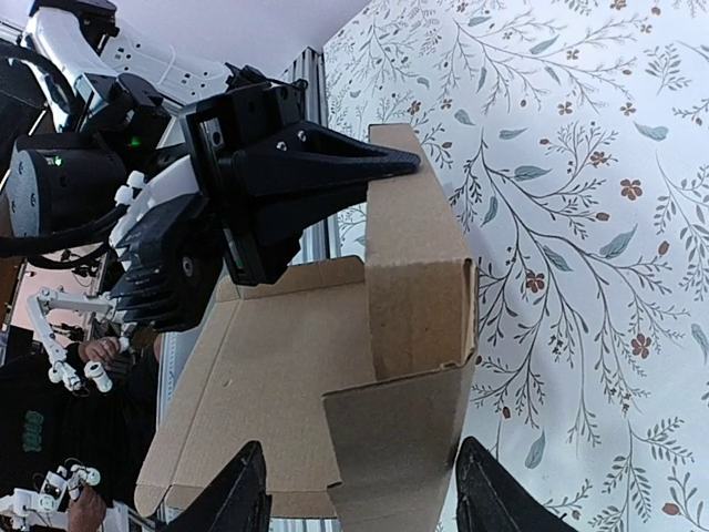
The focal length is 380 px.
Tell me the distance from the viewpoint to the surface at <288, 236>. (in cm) 17.6 cm.
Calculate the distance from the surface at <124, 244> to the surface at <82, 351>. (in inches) 34.0 in.
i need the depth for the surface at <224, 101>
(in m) 0.162 m.
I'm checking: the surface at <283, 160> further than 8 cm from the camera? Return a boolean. True
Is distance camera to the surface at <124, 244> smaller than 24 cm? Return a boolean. True
